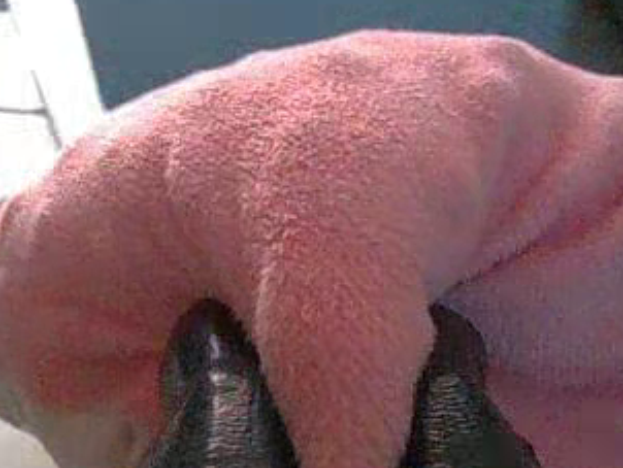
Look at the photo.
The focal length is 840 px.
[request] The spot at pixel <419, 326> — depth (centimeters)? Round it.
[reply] roughly 7 centimeters
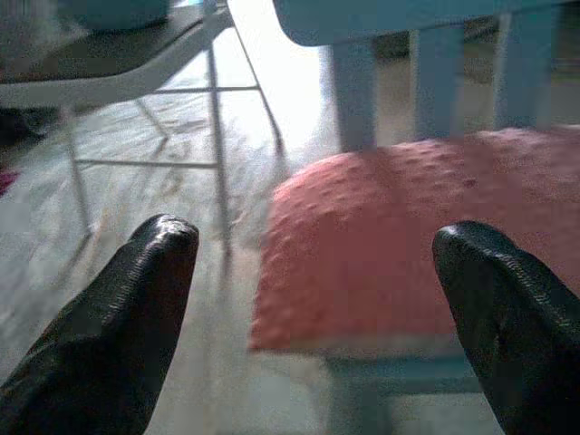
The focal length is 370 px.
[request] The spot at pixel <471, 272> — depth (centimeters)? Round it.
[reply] roughly 8 centimeters
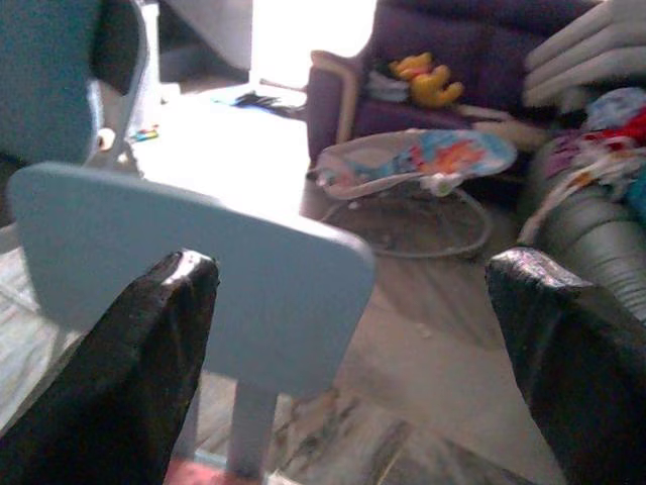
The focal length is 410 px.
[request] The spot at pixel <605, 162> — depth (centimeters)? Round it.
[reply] roughly 104 centimeters
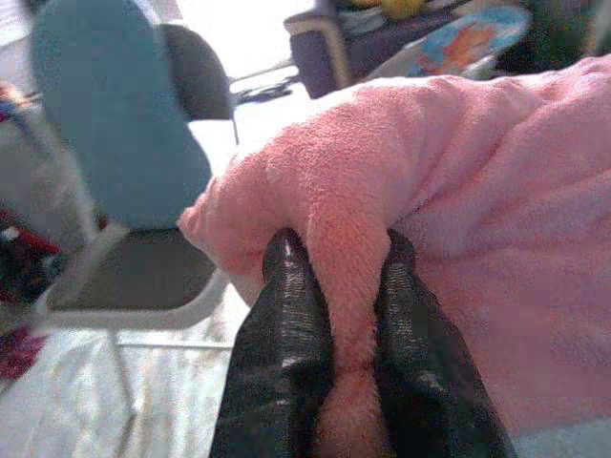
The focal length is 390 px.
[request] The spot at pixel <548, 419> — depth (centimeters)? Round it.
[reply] roughly 8 centimeters
